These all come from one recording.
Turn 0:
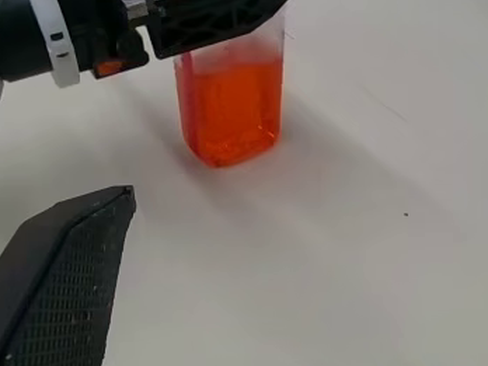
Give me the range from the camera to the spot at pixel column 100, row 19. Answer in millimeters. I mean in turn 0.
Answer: about 242 millimetres
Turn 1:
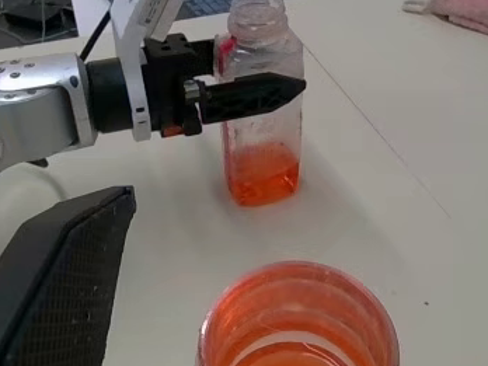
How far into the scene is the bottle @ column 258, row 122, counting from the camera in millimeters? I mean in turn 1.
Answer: about 376 millimetres
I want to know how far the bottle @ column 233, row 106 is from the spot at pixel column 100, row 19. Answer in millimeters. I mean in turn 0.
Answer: about 93 millimetres
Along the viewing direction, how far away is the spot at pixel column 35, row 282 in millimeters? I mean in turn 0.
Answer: about 69 millimetres
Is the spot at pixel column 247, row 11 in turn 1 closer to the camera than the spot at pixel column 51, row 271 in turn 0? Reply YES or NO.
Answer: NO
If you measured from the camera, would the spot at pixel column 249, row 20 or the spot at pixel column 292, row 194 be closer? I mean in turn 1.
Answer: the spot at pixel column 249, row 20
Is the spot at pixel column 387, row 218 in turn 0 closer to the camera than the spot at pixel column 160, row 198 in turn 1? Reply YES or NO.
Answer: YES
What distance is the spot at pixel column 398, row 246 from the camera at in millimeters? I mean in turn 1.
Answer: about 397 millimetres
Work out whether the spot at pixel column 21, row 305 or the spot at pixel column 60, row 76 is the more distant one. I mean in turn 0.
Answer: the spot at pixel column 60, row 76
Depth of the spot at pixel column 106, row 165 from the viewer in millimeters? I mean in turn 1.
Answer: about 460 millimetres
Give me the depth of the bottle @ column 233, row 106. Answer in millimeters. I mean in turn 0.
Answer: about 310 millimetres
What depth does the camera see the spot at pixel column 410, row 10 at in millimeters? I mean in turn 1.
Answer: about 670 millimetres
